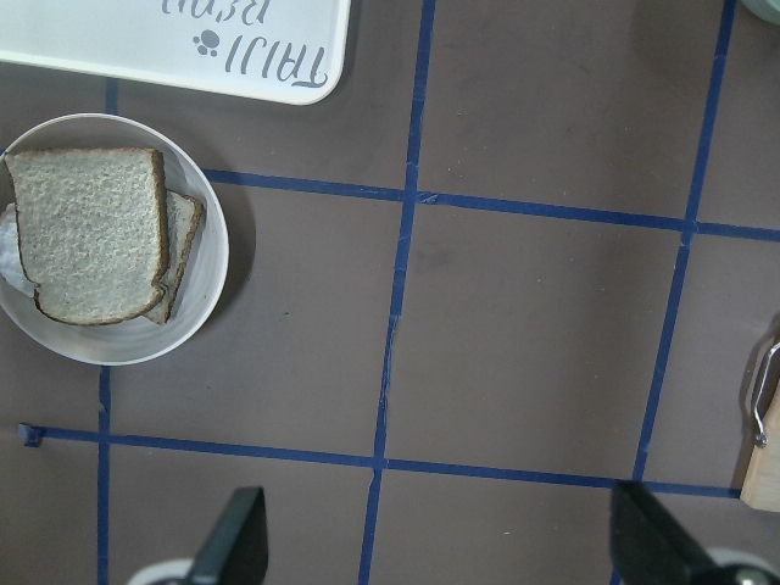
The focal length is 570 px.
(1) Measure how far the plate at (137, 340) is from the gripper's fingertips. Use cm. Reply in plain English.
Solution: The Euclidean distance from the gripper fingertips to the plate at (137, 340) is 38 cm.
